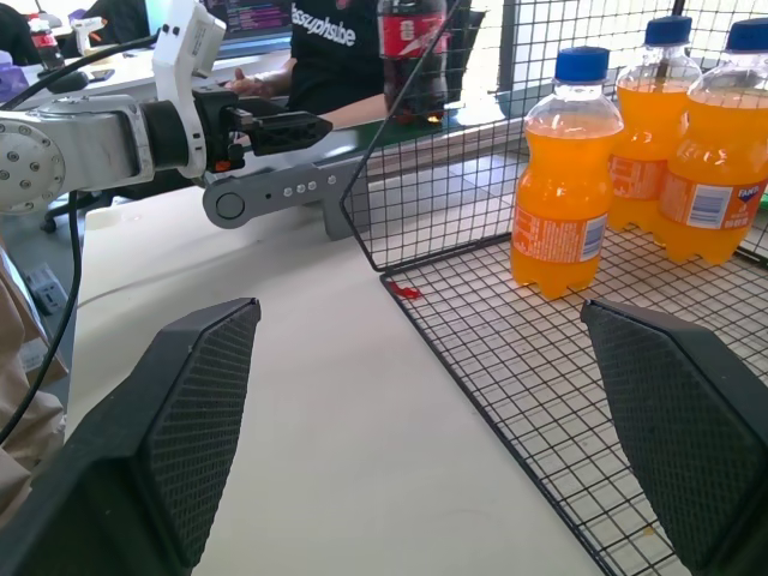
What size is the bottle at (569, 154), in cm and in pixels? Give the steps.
True span ≈ 16.2 cm
Endpoints: (553, 298), (582, 47)
Apparent span = √((582 - 553)² + (298 - 47)²) = 253 px
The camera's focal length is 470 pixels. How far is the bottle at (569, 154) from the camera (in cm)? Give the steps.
Distance = focal length · true span / apparent span = 470 · 16.2 / 253 = 30.1 cm
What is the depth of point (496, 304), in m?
0.343
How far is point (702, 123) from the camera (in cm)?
31.0
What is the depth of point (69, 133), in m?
0.297
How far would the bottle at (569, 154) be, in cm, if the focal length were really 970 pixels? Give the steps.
Distance = focal length · true span / apparent span = 970 · 16.2 / 253 = 62.1 cm
